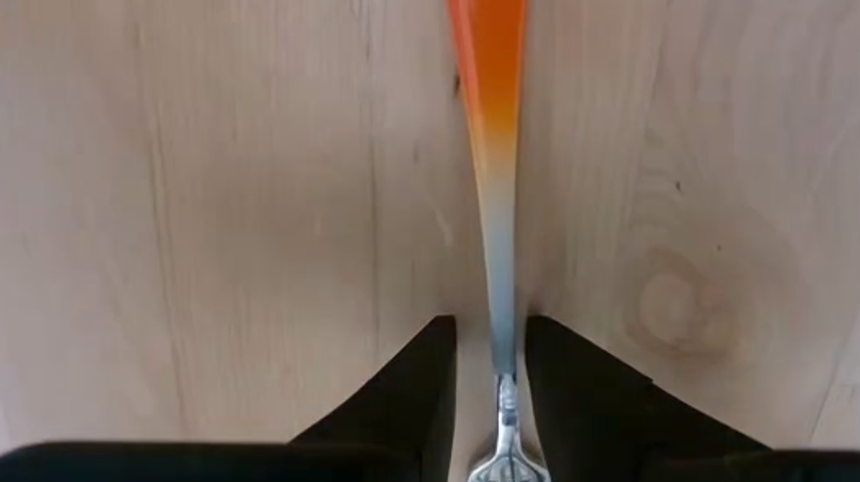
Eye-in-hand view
How far do the arm's fingertips sit from the orange-handled fork at <497, 273>? about 16 millimetres
